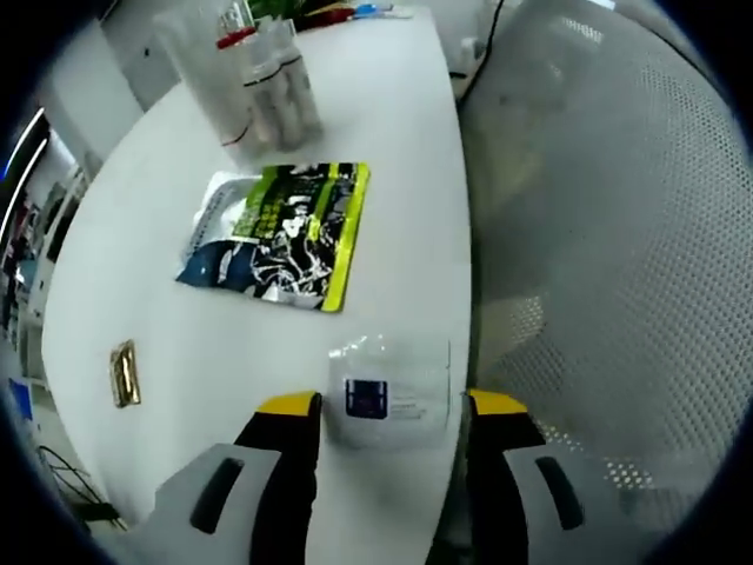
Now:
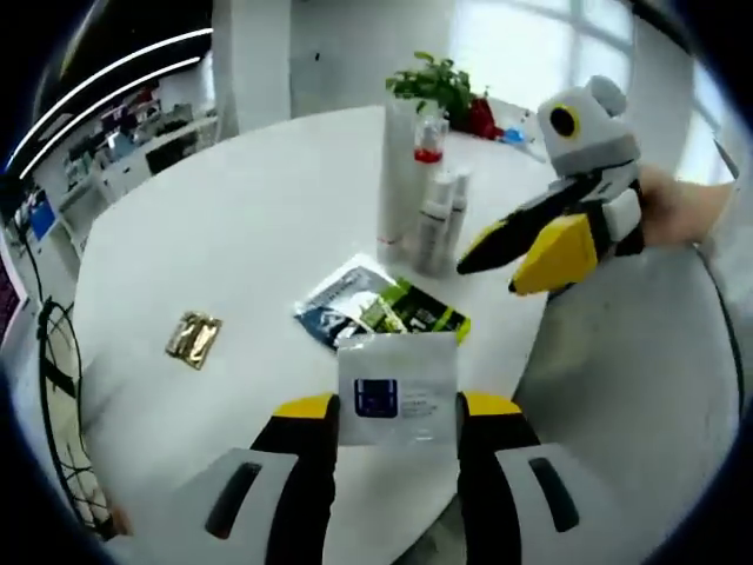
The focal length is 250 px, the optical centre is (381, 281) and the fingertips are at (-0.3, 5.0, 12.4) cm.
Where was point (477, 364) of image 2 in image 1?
[404, 218]
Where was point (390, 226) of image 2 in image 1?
[228, 125]
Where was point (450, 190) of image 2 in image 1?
[265, 45]
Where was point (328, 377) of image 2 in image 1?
[235, 326]
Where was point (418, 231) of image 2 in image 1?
[254, 108]
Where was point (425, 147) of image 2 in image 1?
[229, 32]
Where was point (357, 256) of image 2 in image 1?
[214, 177]
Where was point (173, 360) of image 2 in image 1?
[123, 410]
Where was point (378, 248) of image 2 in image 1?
[231, 156]
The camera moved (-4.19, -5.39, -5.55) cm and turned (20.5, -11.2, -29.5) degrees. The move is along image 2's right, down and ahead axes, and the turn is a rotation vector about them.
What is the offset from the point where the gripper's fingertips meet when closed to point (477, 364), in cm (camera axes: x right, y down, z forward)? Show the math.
Match in image 1: (404, 218)
Lens distortion: too large to triangulate
Depth by eye ≈ 22.5 cm
Right of the camera ≈ 9.4 cm
Down from the camera ≈ 8.2 cm
From the fingertips = (right, down, depth) - fingertips = (9.4, 8.2, 22.5) - (-0.3, 5.0, 12.4) = (9.7, 3.2, 10.1) cm
Between the fingers? no
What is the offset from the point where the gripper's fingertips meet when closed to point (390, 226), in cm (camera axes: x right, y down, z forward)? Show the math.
Match in image 1: (228, 125)
Lens distortion: too large to triangulate
Depth by eye ≈ 27.5 cm
Right of the camera = (x - centre x) · depth / focal length = (390 - 381) · 27.5 / 250 = 1.0 cm
Down from the camera = (y - centre y) · depth / focal length = (226 - 281) · 27.5 / 250 = -6.0 cm
From the fingertips = (right, down, depth) - fingertips = (1.0, -6.0, 27.5) - (-0.3, 5.0, 12.4) = (1.3, -11.0, 15.1) cm
Between the fingers? no
